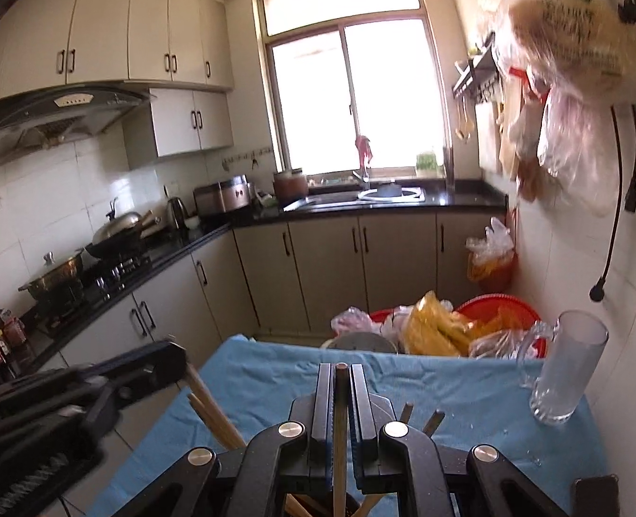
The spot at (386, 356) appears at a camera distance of 477mm.
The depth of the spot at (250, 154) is 1992mm.
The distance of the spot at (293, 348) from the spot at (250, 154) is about 1787mm.
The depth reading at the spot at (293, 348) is 540mm.
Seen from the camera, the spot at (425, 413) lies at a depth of 349mm.
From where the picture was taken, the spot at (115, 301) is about 881mm away.
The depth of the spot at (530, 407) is 299mm.
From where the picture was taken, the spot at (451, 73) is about 1361mm away.
